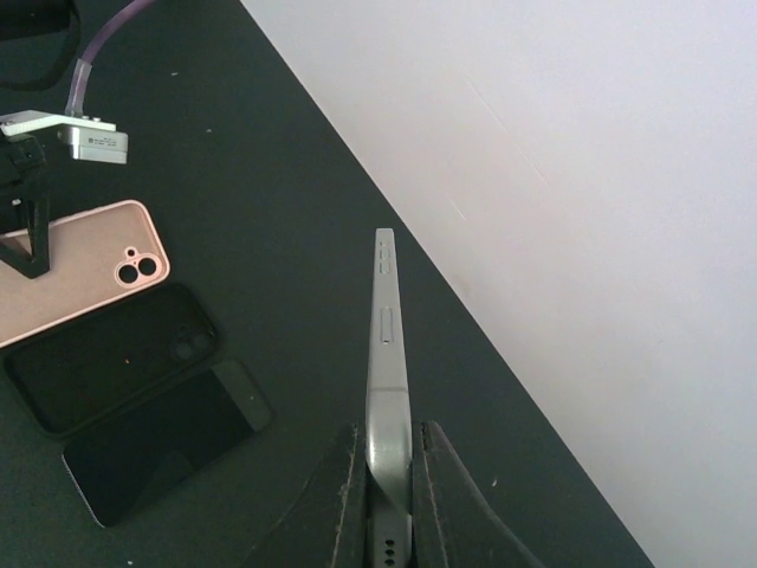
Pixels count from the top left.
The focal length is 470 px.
The real-world width of the phone at x=124, y=462 is close to 6.6 centimetres.
From the lens, the phone at x=124, y=462 is about 33.7 centimetres away.
